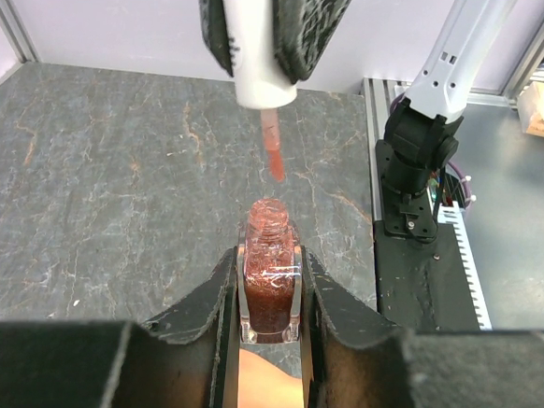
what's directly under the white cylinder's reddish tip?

The clear container with reddish-brown contents

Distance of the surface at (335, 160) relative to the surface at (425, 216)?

about 16.9 cm

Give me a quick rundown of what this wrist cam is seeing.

The gripper's dark jaws are holding a small clear container with reddish-brown contents, above a grey stone-look surface. Just above it, another black gripper holds a white cylindrical item with a reddish translucent tip pointing down. On the right there's a white and black robot arm mounted on a black base, with some wiring by it.

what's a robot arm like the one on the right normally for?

Moving and handling objects

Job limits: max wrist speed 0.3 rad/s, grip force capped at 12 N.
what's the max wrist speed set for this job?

The max wrist speed is 0.3 rad/s.

